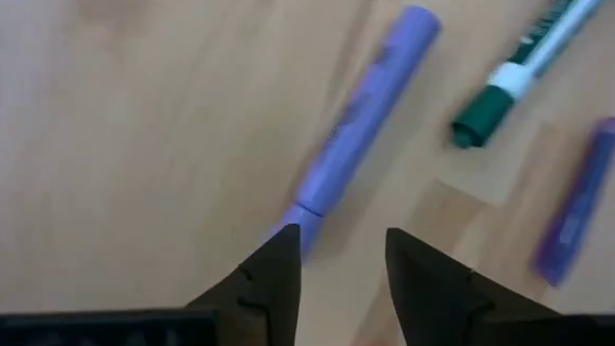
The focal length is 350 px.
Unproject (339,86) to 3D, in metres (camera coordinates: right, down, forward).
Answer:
(0.014, -0.037, 0.150)

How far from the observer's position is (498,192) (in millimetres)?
163

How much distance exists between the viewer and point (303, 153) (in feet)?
0.49

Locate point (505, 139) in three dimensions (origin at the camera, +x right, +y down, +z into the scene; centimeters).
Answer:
(9.4, -1.6, 16.1)

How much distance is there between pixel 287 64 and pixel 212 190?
2.44 inches

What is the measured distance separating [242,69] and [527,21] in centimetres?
13.3

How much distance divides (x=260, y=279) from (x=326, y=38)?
0.369ft

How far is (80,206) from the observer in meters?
0.14

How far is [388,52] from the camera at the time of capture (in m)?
0.14

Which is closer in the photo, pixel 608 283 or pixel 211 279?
pixel 211 279

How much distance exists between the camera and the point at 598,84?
0.541ft

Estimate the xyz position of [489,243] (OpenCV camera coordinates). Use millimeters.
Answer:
(89, 35, 165)

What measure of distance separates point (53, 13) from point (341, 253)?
15.1 cm

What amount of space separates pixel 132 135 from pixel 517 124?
6.82 inches

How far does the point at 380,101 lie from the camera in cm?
13.7

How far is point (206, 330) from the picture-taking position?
0.116 ft

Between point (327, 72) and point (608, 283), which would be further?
point (608, 283)

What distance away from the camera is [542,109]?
0.16 metres

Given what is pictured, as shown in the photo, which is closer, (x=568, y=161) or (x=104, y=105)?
(x=104, y=105)

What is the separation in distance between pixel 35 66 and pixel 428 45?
0.508ft

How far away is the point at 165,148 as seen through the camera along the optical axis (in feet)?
0.47
